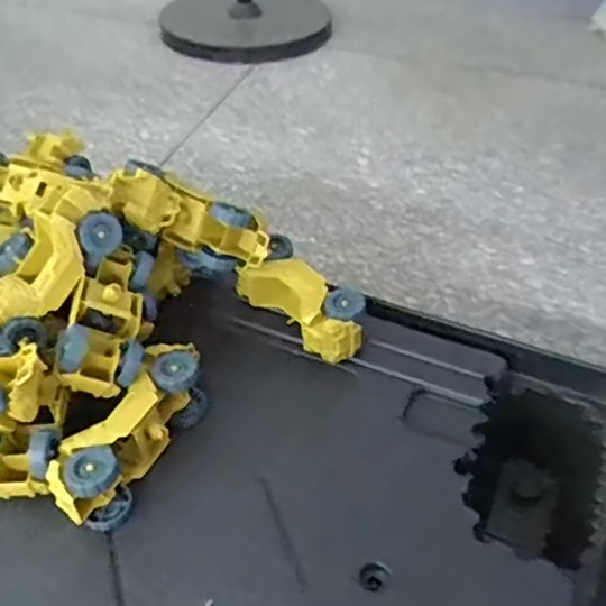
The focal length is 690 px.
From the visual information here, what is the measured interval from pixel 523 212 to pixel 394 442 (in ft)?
1.702

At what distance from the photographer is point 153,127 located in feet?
4.044

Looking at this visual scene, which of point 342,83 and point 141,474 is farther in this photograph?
point 342,83

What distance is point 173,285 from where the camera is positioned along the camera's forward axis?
72.8 centimetres

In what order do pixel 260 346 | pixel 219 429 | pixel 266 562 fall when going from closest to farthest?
pixel 266 562, pixel 219 429, pixel 260 346

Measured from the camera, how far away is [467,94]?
1.151m

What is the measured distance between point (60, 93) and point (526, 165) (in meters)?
0.867

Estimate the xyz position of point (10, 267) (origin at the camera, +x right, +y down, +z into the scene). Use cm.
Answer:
(-26.5, -3.2, 62.3)

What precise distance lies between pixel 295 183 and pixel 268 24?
0.559 metres

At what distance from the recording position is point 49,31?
4.957 ft

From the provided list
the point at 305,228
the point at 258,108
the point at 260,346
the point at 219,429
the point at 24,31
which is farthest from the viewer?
the point at 24,31

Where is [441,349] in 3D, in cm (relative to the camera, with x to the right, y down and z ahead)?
(13.6, 4.6, 67.6)

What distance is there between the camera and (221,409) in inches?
24.64

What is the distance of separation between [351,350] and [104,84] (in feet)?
3.332

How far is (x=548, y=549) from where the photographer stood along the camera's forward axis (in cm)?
60.4

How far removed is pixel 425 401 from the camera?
64.2cm

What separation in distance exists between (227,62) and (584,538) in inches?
44.98

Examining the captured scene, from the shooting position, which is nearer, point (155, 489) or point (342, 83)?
point (155, 489)

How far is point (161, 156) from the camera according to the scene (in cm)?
116.6

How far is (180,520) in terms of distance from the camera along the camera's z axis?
21.28 inches

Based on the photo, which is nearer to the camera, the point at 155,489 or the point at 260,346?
the point at 155,489

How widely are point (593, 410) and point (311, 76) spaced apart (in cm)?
89.2

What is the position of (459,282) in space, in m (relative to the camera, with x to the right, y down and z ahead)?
(0.210, -0.028, 0.919)
